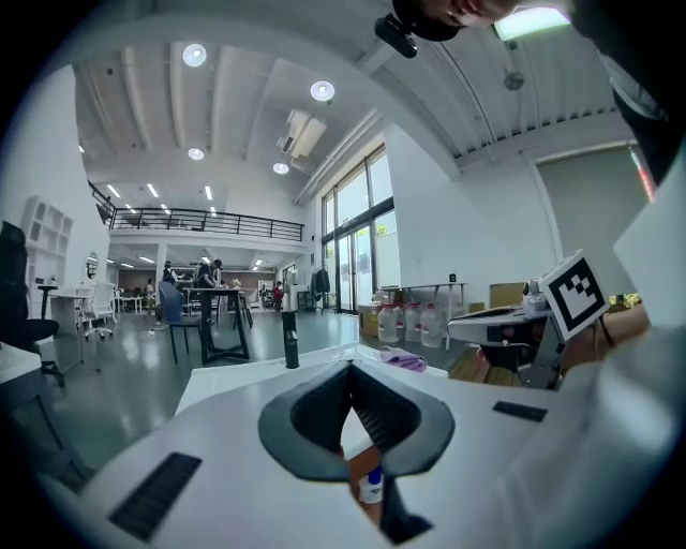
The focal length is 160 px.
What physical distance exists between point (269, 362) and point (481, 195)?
281.5 centimetres

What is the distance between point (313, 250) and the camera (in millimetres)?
5790

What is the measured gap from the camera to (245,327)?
9.691 ft

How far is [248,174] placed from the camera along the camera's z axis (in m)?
5.23

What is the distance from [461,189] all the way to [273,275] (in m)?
6.71

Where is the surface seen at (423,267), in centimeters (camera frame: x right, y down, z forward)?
(128.6, -17.4, 248.6)

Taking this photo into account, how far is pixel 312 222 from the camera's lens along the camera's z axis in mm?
5942

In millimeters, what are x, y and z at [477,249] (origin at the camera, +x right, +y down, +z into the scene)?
(1782, -390, 1809)

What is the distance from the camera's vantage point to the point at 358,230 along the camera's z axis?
4.26 m

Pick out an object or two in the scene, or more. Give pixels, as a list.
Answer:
- blue cap (375, 475)

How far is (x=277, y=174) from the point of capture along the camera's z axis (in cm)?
562.6

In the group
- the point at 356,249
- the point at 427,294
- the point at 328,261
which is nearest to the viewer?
the point at 427,294

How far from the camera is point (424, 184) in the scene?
2376mm

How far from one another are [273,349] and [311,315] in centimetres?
272.2

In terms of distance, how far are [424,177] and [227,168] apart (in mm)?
6870

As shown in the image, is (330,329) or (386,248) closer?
(330,329)

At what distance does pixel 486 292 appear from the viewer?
1723 millimetres

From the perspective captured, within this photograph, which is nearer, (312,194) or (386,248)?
(386,248)
